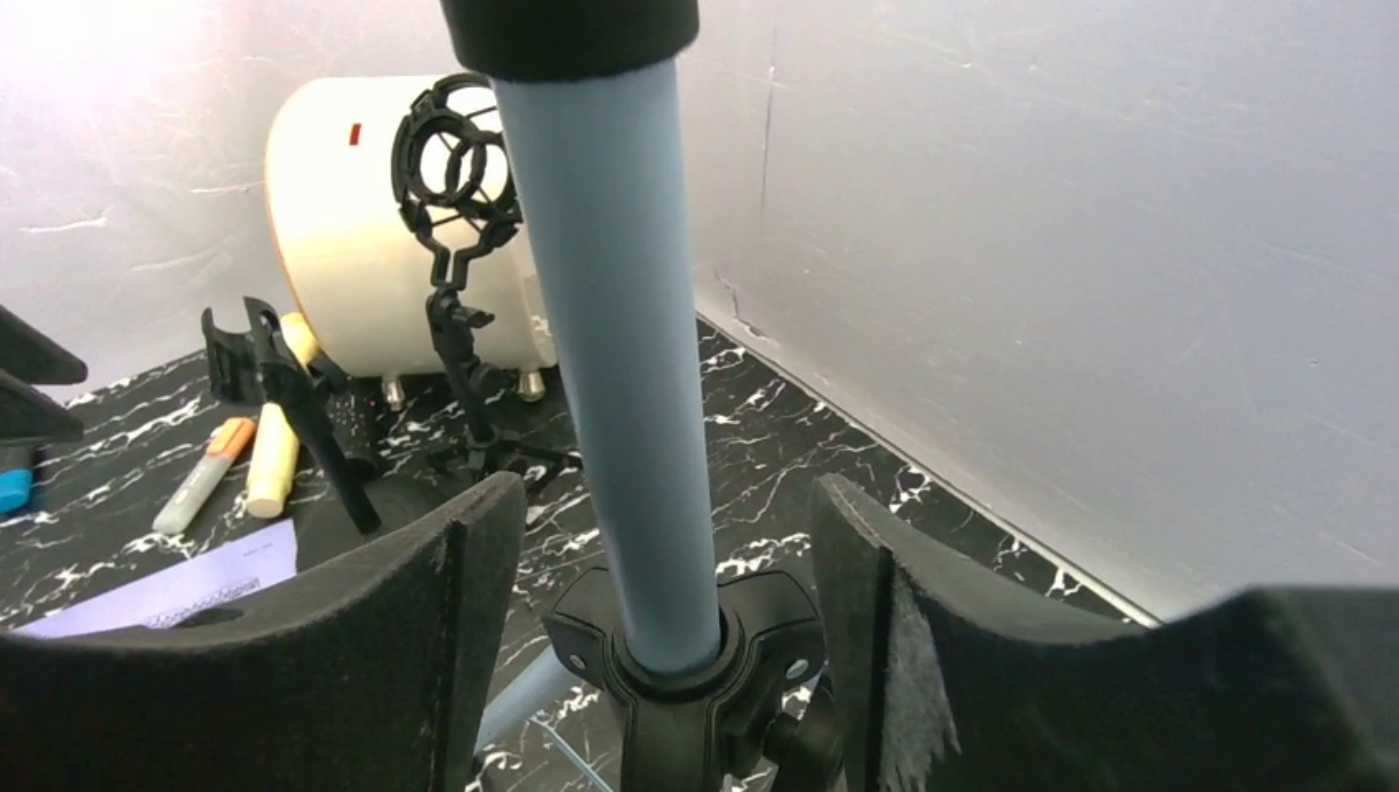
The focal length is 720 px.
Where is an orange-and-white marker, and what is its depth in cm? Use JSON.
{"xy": [235, 433], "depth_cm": 61.2}
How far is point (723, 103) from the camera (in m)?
0.602
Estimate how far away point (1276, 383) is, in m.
0.359
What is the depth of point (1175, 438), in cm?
41.0
